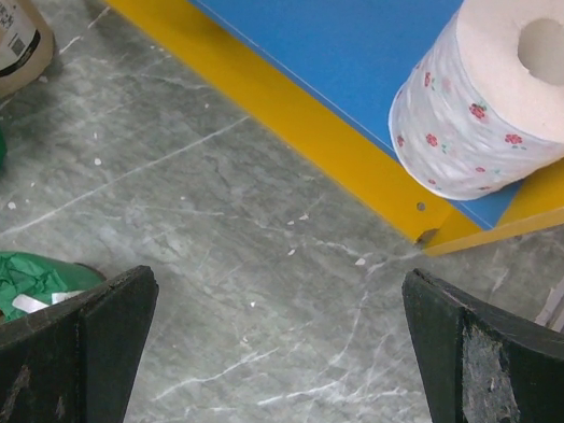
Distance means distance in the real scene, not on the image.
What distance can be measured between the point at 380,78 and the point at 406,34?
0.151 feet

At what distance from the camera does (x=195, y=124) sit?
0.472 meters

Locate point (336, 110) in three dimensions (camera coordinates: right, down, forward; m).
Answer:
(0.043, -0.080, 0.336)

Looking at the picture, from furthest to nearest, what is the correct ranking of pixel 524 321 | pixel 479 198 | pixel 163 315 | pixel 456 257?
pixel 456 257, pixel 163 315, pixel 479 198, pixel 524 321

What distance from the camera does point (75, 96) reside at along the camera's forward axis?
18.45 inches

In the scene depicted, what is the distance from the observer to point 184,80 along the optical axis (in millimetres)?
482

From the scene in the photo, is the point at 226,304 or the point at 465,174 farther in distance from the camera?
the point at 226,304

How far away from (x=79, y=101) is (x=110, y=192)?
0.108 m

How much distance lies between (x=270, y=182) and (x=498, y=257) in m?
0.270

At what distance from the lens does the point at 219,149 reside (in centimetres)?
46.8

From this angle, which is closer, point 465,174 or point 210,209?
point 465,174

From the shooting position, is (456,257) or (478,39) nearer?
(478,39)

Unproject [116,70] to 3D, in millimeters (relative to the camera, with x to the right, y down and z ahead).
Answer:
(-183, -156, 478)

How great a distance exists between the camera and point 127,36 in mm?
488

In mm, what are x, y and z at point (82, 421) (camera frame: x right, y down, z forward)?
(-45, 48, 95)

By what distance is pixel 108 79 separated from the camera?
0.475 metres

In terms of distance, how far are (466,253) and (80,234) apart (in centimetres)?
41.5

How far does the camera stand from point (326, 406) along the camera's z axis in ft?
1.378

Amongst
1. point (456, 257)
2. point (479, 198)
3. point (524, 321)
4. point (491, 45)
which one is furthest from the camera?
point (456, 257)

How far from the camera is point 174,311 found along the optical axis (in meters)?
0.428

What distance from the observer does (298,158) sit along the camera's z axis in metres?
0.473

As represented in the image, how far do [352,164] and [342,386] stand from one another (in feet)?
0.777
